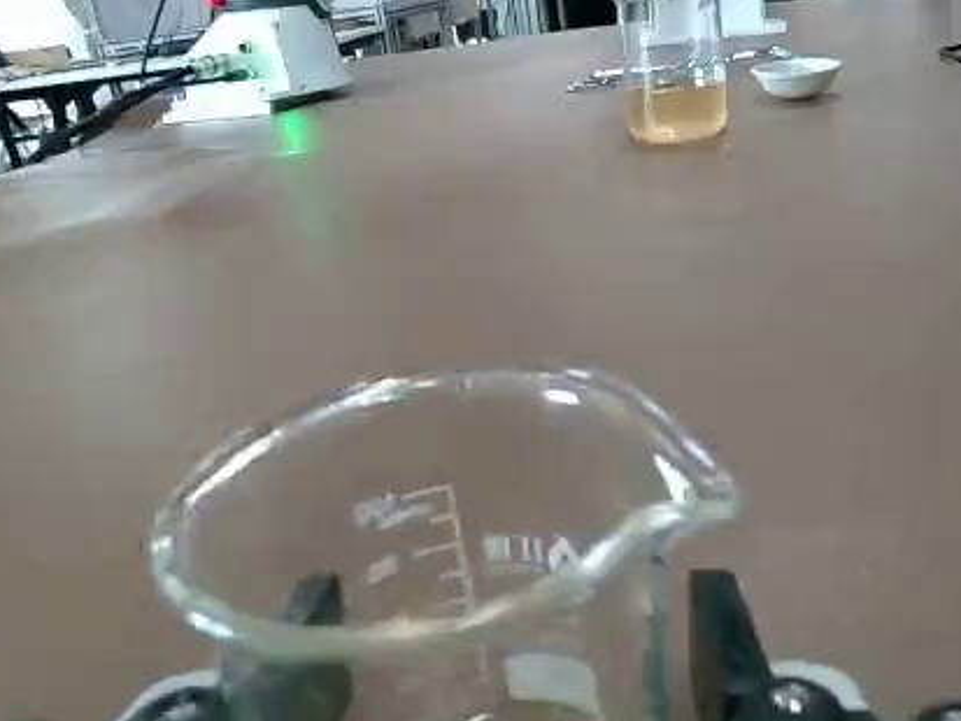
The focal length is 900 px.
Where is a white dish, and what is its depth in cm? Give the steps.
Location: (803, 77)
Edge pixels: (757, 79), (834, 79)
Size in pixels = 834 − 757 = 77 px
Actual size ≈ 5.8 cm
Depth = focal length × actual size / size in pixels = 900 × 5.8 / 77 = 67.8 cm
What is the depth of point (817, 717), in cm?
10.5
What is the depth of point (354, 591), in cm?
16.4
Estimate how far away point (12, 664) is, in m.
0.190
